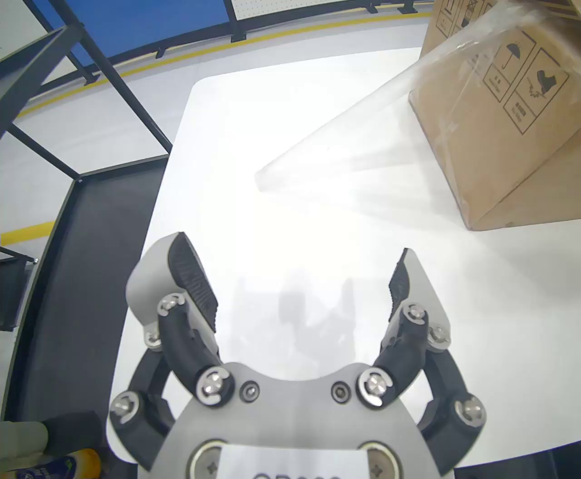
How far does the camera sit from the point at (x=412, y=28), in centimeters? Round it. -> Roughly 159 cm from the viewpoint.
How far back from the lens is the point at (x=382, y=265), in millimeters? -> The depth is 228 mm.
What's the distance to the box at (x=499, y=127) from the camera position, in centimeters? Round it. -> Estimated at 17 cm.
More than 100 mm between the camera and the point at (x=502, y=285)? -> Yes.
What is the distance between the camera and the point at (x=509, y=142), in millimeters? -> I'd estimate 162 mm.
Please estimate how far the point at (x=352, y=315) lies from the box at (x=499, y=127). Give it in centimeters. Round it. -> Straight line: 21 cm.
